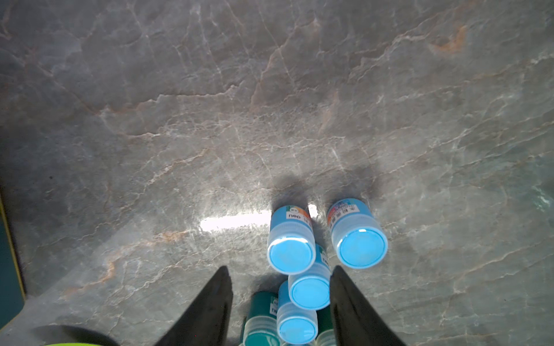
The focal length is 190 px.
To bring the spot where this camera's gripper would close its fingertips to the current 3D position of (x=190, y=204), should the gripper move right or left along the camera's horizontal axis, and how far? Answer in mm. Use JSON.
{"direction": "left", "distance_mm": 73}

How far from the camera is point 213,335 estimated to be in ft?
0.259

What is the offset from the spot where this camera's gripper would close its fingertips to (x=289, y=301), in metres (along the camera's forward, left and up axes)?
(0.070, -0.009, -0.054)

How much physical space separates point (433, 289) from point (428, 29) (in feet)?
0.661

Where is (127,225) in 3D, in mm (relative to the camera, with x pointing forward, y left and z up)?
(170, 132, -47)

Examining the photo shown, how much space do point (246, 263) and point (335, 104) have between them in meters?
0.148

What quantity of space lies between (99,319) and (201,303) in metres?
0.247

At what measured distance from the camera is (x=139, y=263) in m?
0.184

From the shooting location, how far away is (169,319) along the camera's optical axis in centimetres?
21.0

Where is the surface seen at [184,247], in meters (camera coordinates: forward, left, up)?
(0.176, 0.085, -0.067)

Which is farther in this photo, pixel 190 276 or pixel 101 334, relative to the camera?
pixel 101 334

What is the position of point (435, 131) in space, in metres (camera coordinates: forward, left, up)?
(0.133, -0.107, 0.023)

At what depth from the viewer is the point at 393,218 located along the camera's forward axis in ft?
0.515

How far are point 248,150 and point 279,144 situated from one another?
0.024 metres

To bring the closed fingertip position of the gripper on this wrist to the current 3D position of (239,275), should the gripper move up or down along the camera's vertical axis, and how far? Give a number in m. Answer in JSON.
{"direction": "down", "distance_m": 0.045}

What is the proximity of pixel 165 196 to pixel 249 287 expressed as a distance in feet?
0.372

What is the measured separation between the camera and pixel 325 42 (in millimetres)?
118

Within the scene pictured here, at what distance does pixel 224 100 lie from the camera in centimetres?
13.2

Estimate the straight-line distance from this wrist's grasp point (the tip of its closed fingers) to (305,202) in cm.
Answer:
6.9

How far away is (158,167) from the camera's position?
0.494 feet

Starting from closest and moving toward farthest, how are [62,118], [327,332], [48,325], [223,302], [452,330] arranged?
[223,302], [62,118], [327,332], [452,330], [48,325]

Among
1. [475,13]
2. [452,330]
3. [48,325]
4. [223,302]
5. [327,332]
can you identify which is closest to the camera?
[223,302]

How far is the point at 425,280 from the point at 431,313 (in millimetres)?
43

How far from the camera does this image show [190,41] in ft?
0.397

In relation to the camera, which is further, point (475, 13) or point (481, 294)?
point (481, 294)

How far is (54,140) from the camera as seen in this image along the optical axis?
0.147 m

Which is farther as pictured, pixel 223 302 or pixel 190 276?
pixel 190 276
